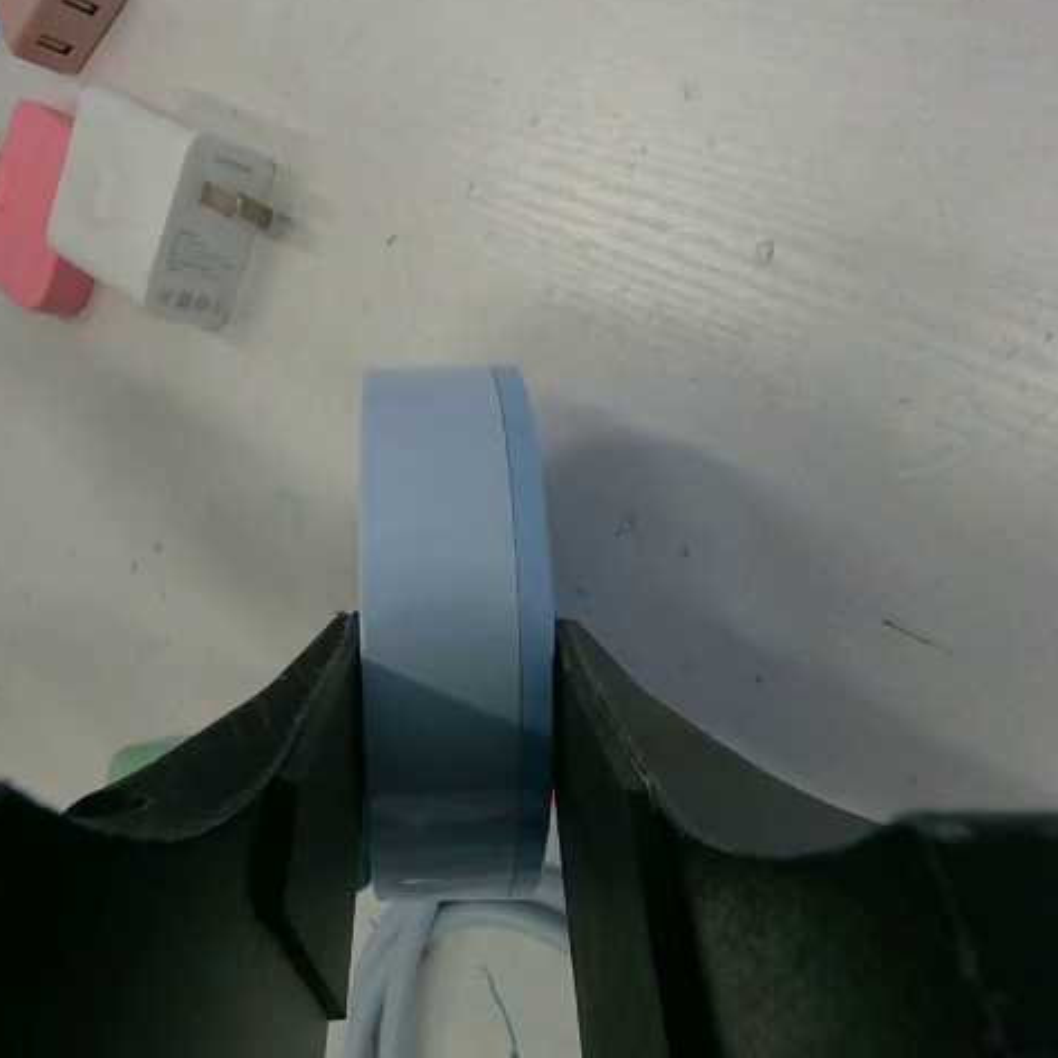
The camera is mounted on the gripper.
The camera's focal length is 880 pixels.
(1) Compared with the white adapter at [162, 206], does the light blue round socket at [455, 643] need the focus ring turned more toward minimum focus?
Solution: yes
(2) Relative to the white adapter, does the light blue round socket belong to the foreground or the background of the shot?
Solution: the foreground
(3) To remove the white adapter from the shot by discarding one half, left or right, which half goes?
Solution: left
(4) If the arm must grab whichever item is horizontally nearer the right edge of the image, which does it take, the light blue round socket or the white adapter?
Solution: the light blue round socket
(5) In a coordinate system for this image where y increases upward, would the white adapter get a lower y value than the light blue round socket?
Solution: no
